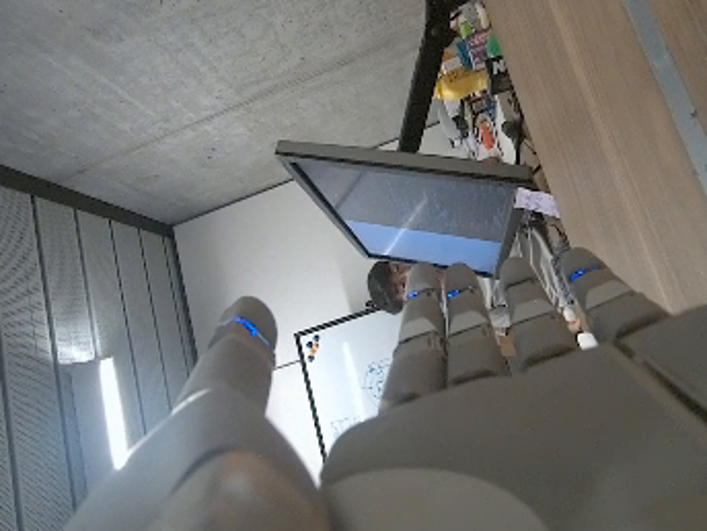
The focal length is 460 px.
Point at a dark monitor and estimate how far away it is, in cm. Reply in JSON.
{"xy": [424, 208], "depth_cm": 78.5}
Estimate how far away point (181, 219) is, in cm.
263.3
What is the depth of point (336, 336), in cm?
208.9
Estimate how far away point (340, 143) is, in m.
2.300
